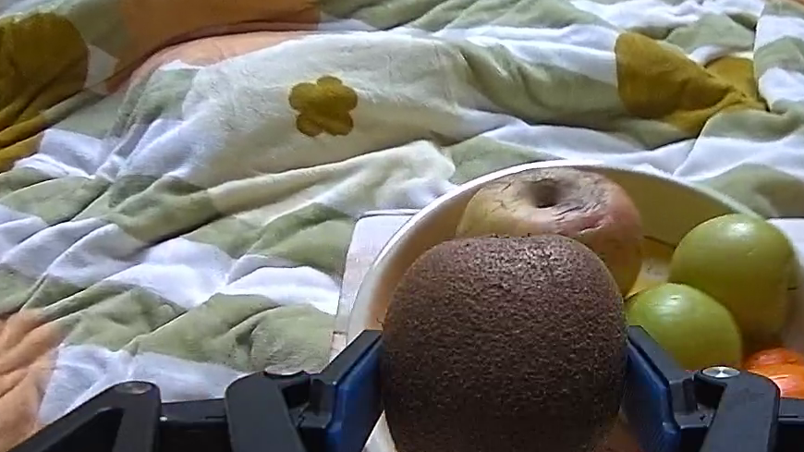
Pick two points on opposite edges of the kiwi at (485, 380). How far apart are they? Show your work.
True size ≈ 4.5 cm
Opposite edges: (382, 380), (623, 380)
Size in the image = 623 - 382 = 241 px
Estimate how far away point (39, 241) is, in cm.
50.9
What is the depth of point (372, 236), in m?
0.31
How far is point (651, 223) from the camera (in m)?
0.31
